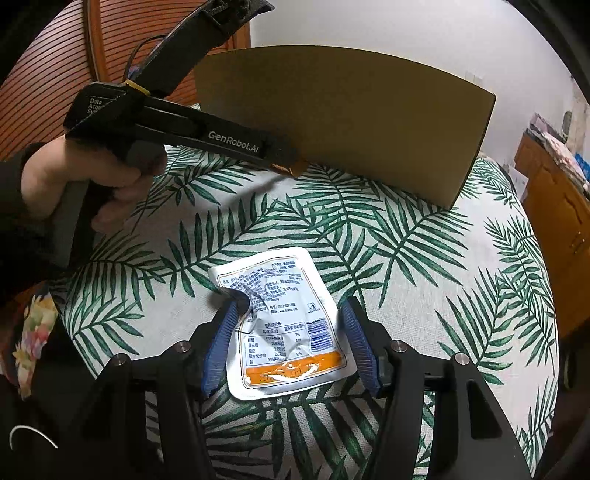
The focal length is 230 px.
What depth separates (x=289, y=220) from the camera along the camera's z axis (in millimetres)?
172

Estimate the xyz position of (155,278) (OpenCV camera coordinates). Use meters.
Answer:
(-0.094, 0.024, 0.139)

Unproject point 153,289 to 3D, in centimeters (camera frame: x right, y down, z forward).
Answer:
(-9.3, 3.0, 13.4)

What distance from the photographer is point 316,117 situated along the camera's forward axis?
183mm

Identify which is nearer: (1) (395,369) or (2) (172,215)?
(1) (395,369)

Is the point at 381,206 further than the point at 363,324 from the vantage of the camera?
Yes

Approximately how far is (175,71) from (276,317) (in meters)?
0.140

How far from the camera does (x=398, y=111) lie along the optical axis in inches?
5.58

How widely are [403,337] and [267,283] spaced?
85 mm

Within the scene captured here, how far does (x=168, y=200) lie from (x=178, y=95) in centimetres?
85.8

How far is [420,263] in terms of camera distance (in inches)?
5.62

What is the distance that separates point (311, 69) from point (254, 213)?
13.3cm

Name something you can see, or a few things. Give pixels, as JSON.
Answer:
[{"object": "orange band", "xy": [295, 368]}]

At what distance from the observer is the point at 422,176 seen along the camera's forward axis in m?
0.172

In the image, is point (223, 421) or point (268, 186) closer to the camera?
point (223, 421)

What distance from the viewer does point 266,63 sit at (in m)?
0.158

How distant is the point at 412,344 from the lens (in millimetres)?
108

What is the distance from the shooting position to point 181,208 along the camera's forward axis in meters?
0.185
